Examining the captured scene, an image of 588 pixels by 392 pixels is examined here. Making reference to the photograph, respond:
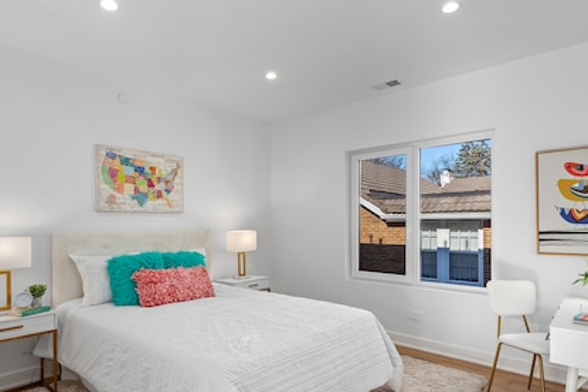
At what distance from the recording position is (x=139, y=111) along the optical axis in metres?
3.81

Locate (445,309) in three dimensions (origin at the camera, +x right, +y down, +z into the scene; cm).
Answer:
(139, 105, 374)

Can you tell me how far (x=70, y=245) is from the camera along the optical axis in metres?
3.19

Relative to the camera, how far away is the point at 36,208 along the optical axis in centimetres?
305

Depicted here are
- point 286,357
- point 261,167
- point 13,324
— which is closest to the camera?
point 286,357

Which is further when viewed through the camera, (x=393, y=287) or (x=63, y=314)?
(x=393, y=287)

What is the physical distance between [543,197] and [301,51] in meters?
2.19

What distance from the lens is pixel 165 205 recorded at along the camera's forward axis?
12.9 ft

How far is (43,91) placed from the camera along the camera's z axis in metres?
3.15

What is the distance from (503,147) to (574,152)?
487 millimetres

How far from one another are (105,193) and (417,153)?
299 centimetres

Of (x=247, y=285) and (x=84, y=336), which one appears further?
(x=247, y=285)

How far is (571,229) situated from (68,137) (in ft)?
13.3

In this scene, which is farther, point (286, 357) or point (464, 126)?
point (464, 126)

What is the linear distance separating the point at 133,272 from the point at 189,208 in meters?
1.17

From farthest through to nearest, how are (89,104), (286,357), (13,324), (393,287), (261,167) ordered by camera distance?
(261,167), (393,287), (89,104), (13,324), (286,357)

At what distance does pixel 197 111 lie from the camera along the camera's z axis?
4353 millimetres

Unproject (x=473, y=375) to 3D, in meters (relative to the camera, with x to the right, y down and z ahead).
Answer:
(1.42, 1.43, 3.20)

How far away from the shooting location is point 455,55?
331 centimetres

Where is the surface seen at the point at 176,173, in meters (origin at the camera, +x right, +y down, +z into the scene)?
(-1.22, -0.23, 4.06)

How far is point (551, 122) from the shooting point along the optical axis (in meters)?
3.26

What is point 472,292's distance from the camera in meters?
3.62

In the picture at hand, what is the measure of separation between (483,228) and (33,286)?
374 cm
